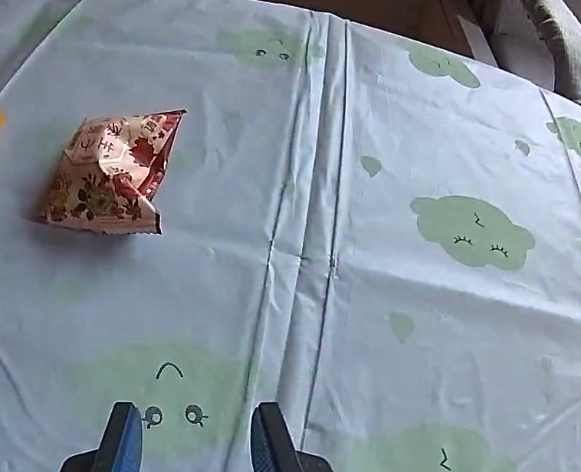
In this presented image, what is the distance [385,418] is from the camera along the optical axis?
0.164 metres

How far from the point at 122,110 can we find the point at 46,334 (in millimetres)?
129

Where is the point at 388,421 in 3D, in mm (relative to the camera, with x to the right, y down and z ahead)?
(39, 67, 164)

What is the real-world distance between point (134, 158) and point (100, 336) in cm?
7.9

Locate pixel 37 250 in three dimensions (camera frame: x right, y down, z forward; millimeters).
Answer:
(-105, 4, 178)

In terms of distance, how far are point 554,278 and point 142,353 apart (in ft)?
0.665

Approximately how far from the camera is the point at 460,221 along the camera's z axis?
0.227m

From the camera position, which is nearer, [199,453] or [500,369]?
[199,453]

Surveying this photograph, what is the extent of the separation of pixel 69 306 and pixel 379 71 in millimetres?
231

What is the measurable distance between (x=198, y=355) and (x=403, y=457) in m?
0.086

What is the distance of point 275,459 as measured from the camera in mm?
90

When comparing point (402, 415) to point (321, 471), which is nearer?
point (321, 471)

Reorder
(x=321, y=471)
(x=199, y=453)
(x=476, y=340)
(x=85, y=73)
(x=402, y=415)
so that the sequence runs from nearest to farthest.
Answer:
(x=321, y=471)
(x=199, y=453)
(x=402, y=415)
(x=476, y=340)
(x=85, y=73)

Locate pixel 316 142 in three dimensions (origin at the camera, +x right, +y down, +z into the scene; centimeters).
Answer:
(1.5, -4.8, 24.0)

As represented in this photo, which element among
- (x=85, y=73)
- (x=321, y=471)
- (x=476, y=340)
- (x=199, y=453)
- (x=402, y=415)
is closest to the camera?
(x=321, y=471)

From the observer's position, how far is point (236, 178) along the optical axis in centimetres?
21.7

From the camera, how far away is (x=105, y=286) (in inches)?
6.86

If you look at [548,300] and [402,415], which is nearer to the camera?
[402,415]

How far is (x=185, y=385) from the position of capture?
0.158 meters

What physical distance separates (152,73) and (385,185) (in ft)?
0.478

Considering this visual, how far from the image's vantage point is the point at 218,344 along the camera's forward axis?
170 millimetres

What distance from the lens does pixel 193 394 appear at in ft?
0.513

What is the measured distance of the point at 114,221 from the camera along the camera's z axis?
179mm
